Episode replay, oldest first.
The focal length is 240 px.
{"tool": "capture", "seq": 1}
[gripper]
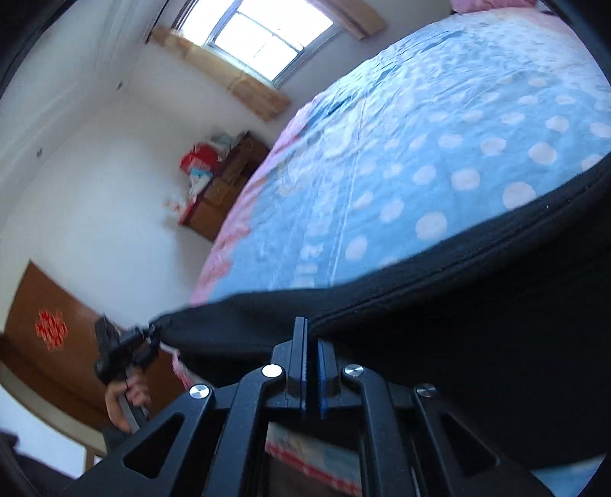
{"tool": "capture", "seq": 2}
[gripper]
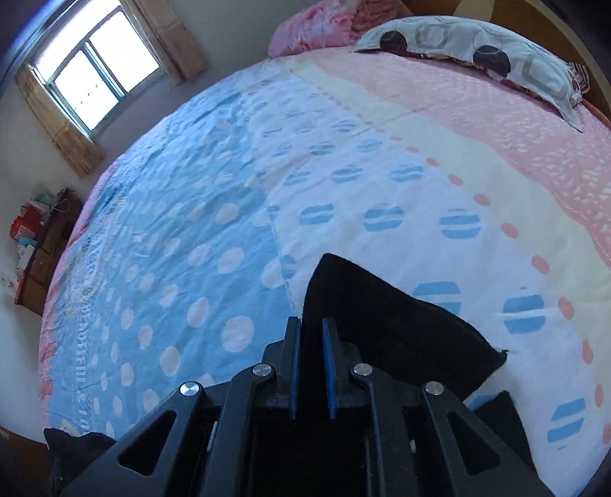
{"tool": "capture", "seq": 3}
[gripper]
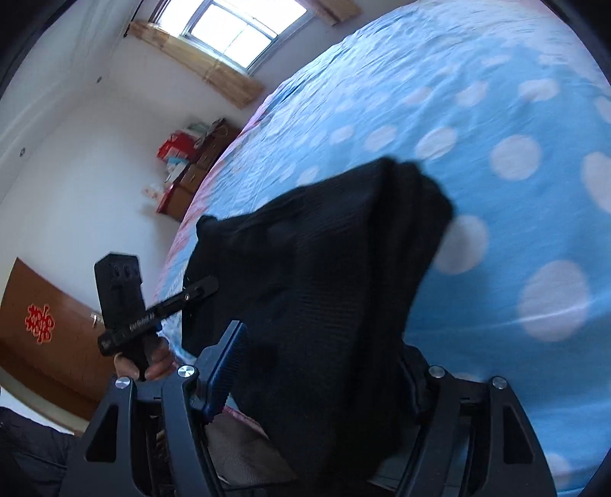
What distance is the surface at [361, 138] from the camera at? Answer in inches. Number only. 7.4
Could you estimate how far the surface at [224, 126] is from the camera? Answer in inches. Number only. 85.0
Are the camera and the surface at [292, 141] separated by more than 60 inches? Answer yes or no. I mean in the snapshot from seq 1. No
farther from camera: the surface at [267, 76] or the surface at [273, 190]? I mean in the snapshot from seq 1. surface at [267, 76]
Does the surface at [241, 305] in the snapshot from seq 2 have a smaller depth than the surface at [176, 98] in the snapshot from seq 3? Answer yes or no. Yes
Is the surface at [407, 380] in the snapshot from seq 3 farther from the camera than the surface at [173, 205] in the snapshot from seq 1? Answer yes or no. No
